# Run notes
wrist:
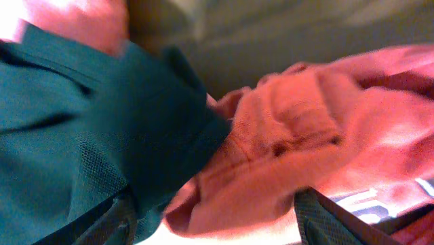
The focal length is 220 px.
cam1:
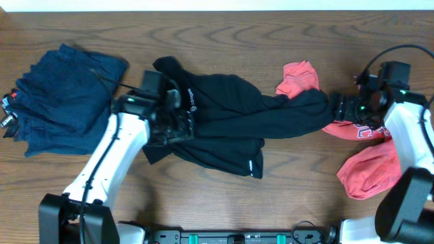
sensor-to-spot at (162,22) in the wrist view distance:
0.162 meters
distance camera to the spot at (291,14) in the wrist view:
0.150 meters
